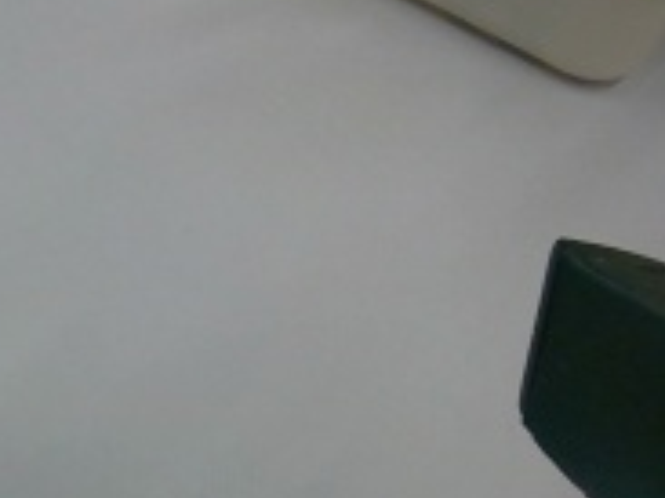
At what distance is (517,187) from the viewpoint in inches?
12.68

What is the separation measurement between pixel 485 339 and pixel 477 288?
0.022 meters

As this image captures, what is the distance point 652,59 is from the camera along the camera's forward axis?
16.43 inches

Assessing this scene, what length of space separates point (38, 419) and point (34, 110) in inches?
5.43

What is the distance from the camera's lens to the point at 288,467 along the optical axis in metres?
0.209

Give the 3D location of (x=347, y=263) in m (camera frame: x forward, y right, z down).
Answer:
(0.270, 0.004, 0.005)

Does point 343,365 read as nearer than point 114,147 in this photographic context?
Yes

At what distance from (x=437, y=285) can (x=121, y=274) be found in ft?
0.341

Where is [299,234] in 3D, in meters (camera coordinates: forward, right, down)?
(0.275, -0.012, -0.005)

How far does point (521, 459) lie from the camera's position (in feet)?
0.758

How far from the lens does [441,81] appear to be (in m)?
0.364

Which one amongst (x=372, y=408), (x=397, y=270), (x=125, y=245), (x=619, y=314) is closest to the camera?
(x=619, y=314)

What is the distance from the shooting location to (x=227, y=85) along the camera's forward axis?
0.329 m

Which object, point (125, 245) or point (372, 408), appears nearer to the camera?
point (372, 408)

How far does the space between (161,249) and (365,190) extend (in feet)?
0.271

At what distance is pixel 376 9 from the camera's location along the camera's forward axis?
1.309 ft

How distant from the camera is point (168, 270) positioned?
0.813 feet

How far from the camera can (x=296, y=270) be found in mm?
263

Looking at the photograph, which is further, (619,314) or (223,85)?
(223,85)

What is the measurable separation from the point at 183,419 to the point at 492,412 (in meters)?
0.090

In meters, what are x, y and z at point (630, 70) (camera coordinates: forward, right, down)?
(0.383, 0.124, -0.075)

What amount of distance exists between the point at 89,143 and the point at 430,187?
12.7 cm

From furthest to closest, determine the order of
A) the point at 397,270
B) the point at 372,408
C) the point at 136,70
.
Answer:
1. the point at 136,70
2. the point at 397,270
3. the point at 372,408
